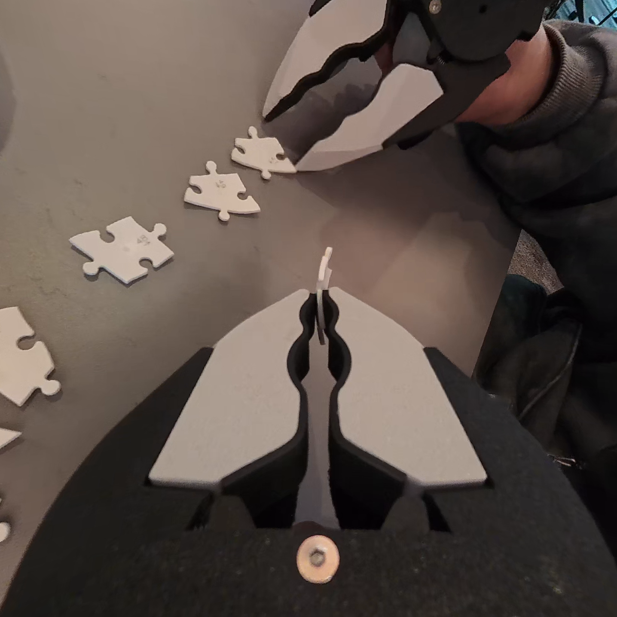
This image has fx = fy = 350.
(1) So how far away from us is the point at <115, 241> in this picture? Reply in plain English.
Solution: The range from the camera to the point at <115, 241> is 0.162 m.
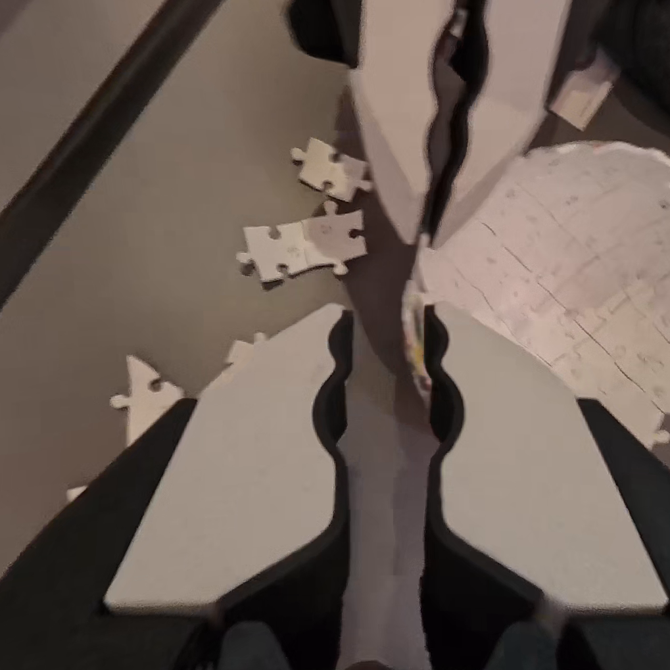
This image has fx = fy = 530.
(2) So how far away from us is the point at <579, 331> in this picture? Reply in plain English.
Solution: The range from the camera to the point at <579, 331> is 0.219 m.
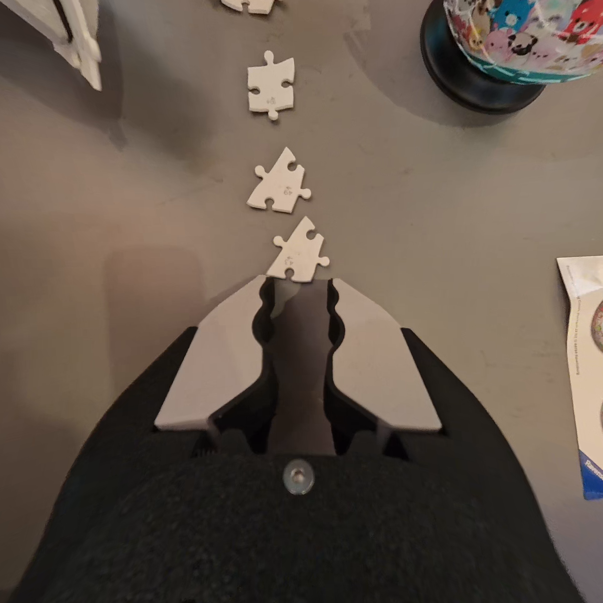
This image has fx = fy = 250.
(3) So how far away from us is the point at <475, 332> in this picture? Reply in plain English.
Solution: The range from the camera to the point at <475, 332> is 0.154 m.
